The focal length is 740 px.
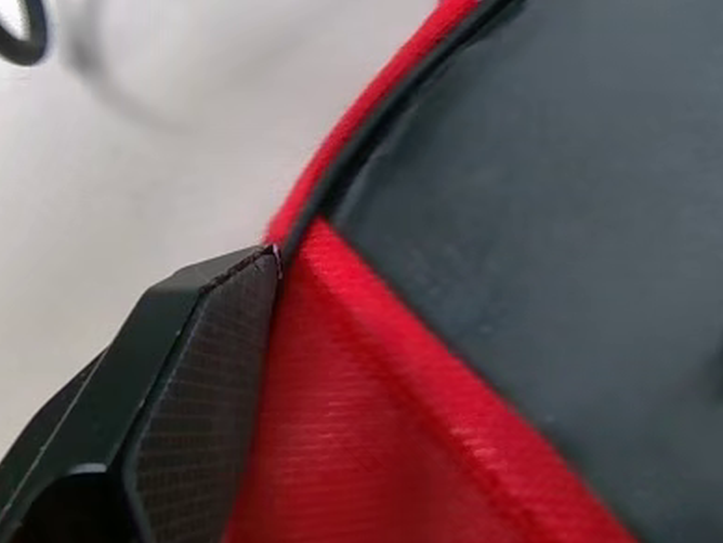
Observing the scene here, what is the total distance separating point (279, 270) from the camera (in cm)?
10.2

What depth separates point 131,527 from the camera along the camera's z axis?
0.066 m

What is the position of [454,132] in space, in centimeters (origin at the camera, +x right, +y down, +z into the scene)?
(1.4, -2.1, 10.8)

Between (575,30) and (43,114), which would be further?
(43,114)

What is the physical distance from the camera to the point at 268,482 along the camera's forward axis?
9.7 centimetres

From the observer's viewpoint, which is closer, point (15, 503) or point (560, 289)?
point (15, 503)

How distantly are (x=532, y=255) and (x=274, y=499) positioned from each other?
47 mm

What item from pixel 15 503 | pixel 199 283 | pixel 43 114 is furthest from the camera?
pixel 43 114

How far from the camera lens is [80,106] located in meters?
0.152

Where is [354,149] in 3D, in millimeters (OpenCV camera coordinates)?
(-1, -18, 106)

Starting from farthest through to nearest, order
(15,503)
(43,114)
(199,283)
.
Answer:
(43,114), (199,283), (15,503)

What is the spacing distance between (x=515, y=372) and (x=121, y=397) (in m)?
0.051

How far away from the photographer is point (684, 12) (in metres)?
0.110

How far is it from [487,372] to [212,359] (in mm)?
37

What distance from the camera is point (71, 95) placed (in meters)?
0.153

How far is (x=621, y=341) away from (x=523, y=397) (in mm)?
16

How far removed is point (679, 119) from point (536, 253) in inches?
1.25

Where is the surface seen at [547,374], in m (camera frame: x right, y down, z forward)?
(0.025, 0.014, 0.097)

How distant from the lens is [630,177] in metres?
0.105

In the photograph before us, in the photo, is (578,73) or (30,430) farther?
(578,73)

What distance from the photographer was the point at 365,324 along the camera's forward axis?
0.097 meters

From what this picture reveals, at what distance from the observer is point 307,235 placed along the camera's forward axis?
10.3 cm
